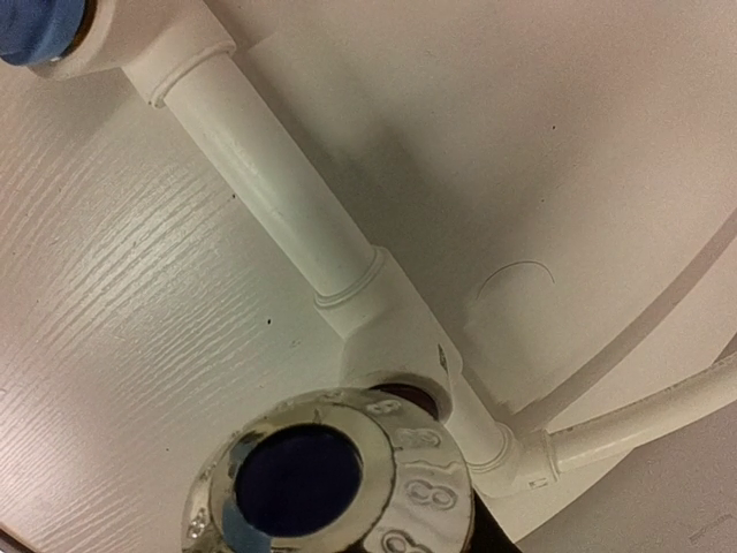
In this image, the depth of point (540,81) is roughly fifteen centimetres.
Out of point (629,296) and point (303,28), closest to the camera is point (303,28).
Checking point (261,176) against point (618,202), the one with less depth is point (261,176).
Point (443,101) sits fifteen centimetres from the camera.
